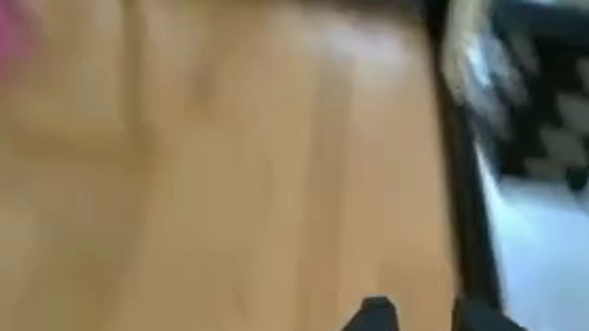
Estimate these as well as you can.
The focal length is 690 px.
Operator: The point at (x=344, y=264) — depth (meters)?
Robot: About 0.411 m.
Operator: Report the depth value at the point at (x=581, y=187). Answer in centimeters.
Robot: Maybe 73.8 cm.
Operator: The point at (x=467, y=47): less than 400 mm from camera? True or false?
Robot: False.
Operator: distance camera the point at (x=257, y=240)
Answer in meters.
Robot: Roughly 0.417 m.
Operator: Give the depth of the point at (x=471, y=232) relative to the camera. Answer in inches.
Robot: Close to 17.4 in.
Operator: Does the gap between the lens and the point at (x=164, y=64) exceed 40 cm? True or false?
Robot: True.
